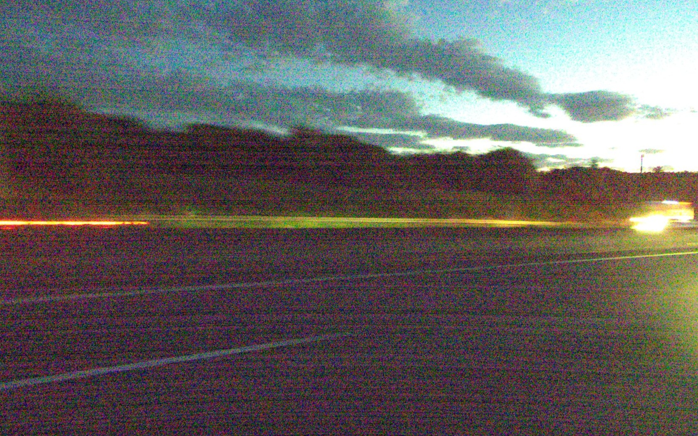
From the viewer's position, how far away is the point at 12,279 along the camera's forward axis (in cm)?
721

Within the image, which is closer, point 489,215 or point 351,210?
point 351,210

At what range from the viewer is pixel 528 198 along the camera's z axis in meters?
54.7

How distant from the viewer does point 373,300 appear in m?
6.98

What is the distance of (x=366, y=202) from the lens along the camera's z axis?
40003 mm

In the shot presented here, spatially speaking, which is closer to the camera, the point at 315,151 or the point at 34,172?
the point at 34,172

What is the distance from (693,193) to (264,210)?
8441cm

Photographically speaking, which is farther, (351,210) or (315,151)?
(315,151)

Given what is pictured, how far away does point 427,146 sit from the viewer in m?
56.5

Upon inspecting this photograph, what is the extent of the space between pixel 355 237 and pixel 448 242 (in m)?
3.42

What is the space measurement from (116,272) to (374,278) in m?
5.18

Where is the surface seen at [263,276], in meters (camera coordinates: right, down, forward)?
(-1.82, 1.20, 8.95)

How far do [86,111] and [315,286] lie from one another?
32422 millimetres

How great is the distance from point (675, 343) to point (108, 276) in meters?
9.00

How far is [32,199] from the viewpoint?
26905 millimetres

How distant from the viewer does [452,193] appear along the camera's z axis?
48.3 metres

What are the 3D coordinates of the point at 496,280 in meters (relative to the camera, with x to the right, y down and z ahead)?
(3.34, 1.35, 9.55)

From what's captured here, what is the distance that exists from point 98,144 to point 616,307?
34.7m

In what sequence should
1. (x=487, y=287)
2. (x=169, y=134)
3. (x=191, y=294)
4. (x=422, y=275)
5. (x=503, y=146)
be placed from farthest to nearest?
(x=503, y=146) > (x=169, y=134) > (x=422, y=275) > (x=487, y=287) > (x=191, y=294)

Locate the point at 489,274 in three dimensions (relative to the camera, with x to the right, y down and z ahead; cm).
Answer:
(344, 134, 1033)

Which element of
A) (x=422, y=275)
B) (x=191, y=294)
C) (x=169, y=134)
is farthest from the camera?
(x=169, y=134)

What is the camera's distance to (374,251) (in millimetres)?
11380

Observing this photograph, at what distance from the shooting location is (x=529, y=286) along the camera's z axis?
889 centimetres
